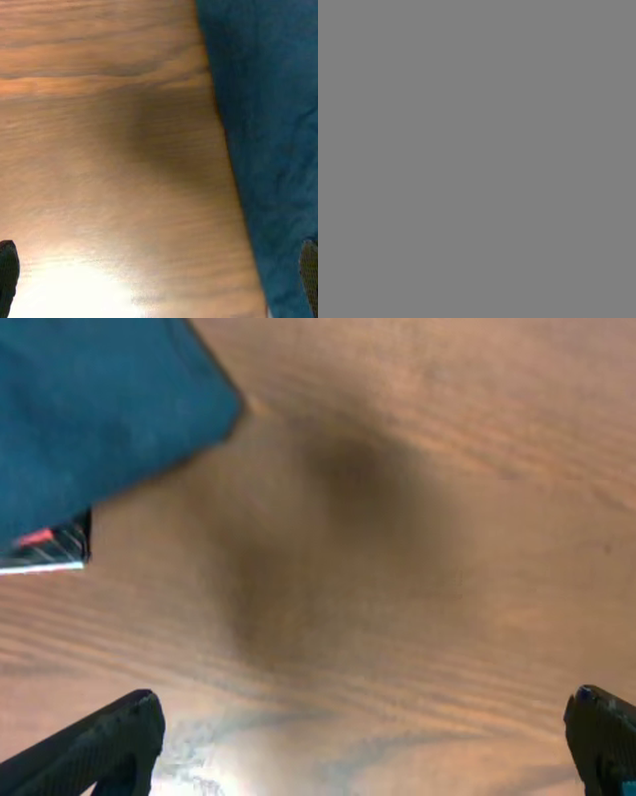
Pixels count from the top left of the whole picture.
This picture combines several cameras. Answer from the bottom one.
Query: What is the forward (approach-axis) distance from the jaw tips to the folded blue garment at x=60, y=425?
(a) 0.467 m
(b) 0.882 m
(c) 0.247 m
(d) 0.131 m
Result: (d)
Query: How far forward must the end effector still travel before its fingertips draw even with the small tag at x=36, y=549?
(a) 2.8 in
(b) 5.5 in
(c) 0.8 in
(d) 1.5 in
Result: (b)
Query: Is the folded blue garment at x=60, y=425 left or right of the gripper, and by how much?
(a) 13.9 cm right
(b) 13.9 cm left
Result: (b)
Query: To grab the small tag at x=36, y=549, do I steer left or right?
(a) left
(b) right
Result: (a)
